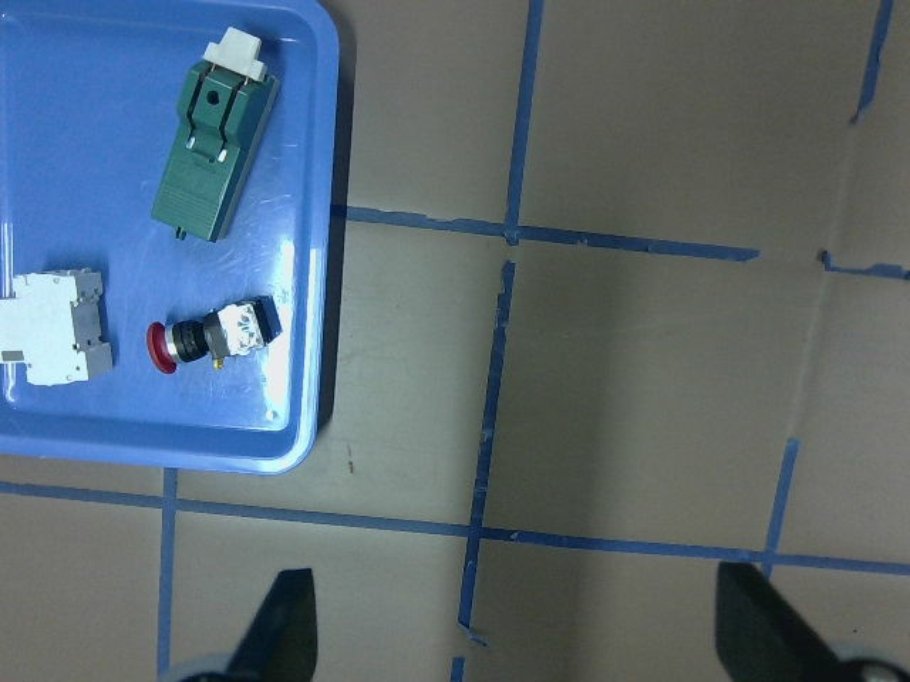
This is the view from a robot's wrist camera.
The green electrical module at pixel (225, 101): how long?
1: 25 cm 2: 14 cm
2
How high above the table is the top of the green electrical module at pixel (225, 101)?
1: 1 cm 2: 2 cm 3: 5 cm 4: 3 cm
3
